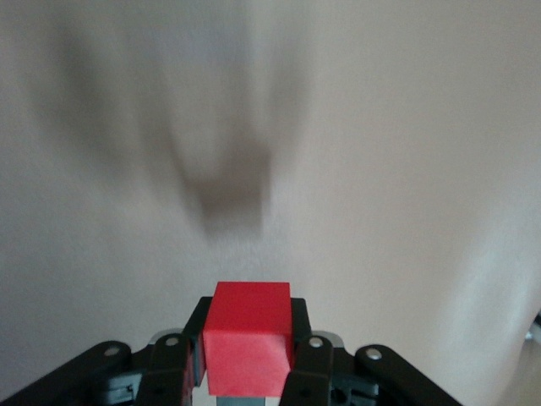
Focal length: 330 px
| the spot at pixel (441, 125) distance to camera | 198 mm |
| camera-to-spot at pixel (423, 350) distance | 282 mm |
| 3D distance between the spot at pixel (251, 185) and the spot at pixel (423, 350) | 218 mm |
| range to the red cube at (248, 339) | 124 mm |
| farther from camera (the spot at pixel (275, 370) vs the spot at pixel (381, 285)) | the spot at pixel (381, 285) |
| the spot at pixel (251, 185) depth | 192 mm |
| depth at the spot at pixel (86, 48) | 149 mm |
| the spot at pixel (425, 104) depth from viewpoint | 191 mm |
